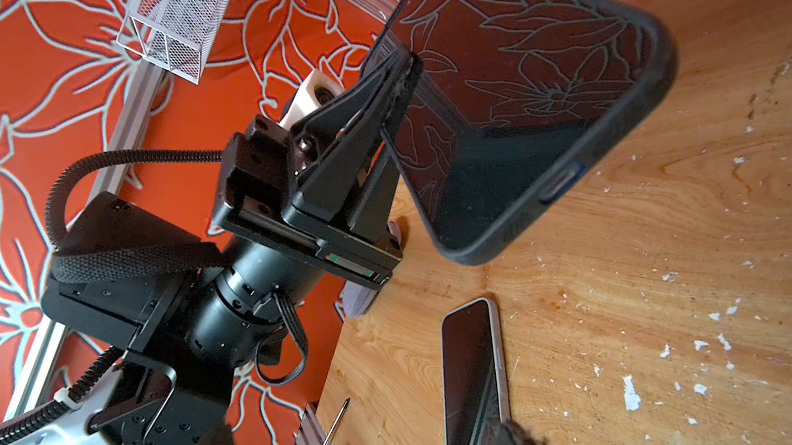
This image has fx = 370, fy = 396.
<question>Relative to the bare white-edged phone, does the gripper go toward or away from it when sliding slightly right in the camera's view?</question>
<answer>toward</answer>
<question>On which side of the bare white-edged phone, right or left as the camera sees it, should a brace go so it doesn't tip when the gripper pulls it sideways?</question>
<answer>left</answer>
